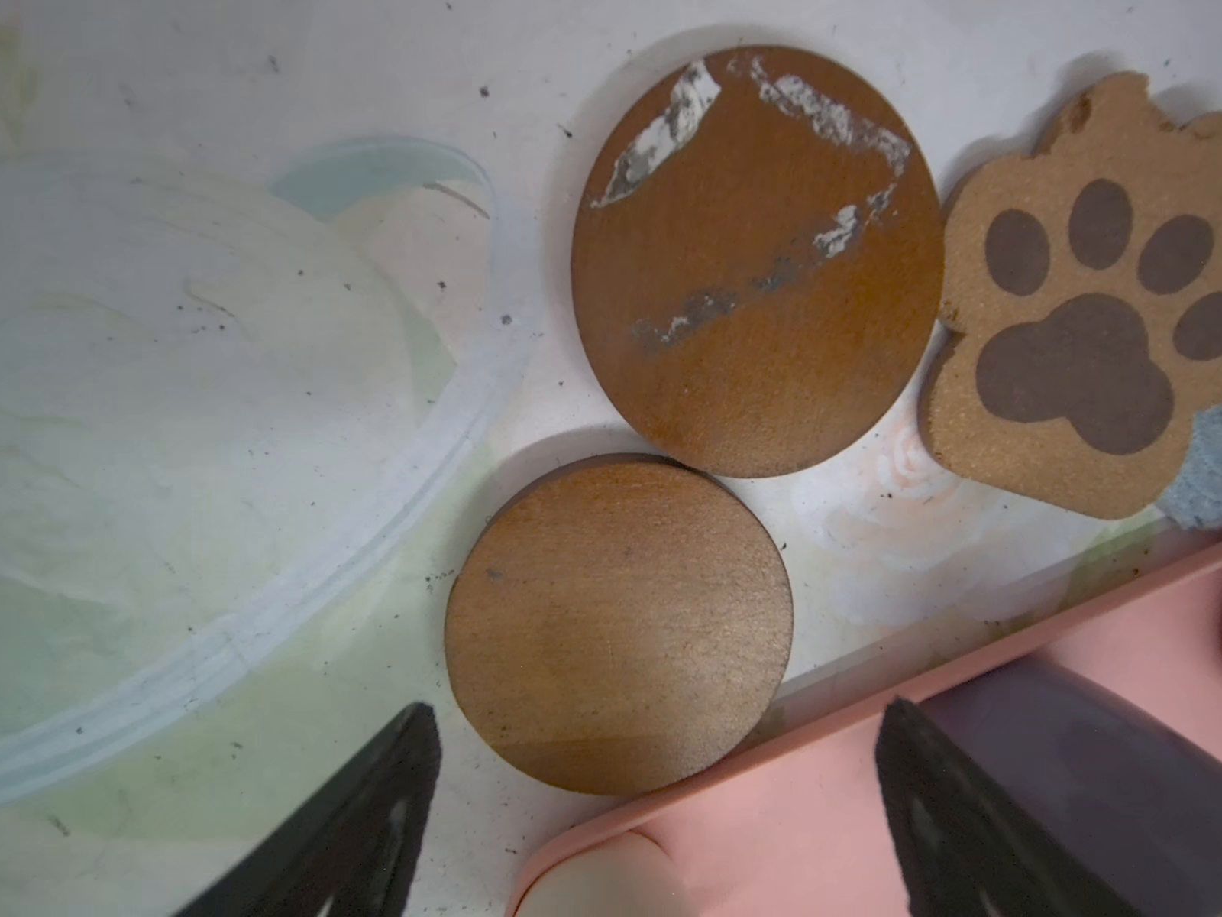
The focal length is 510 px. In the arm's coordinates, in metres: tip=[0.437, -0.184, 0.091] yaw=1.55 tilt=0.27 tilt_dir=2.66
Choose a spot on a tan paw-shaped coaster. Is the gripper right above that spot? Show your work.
Tan paw-shaped coaster: at (1097, 333)
Where the gripper would land: (638, 565)
Offset right in the image: about 0.153 m
Offset up in the image: about 0.064 m
Image right, in the arm's axes = (cos(yaw), sin(yaw)) = (cos(1.55), sin(1.55)) = (0.021, 1.000)
Image up, in the arm's axes = (-sin(yaw), cos(yaw)) = (-1.000, 0.021)
Move = offset right * image right + offset up * image up = 0.153 * (0.021, 1.000) + 0.064 * (-1.000, 0.021) = (-0.061, 0.154) m
Goal = tip + move = (0.437, -0.184) + (-0.061, 0.154) = (0.376, -0.030) m
Length of the move = sqrt((-0.061)^2 + 0.154^2) = 0.166 m
Lined up (within 0.02 m)? 0.166 >= 0.02, so no
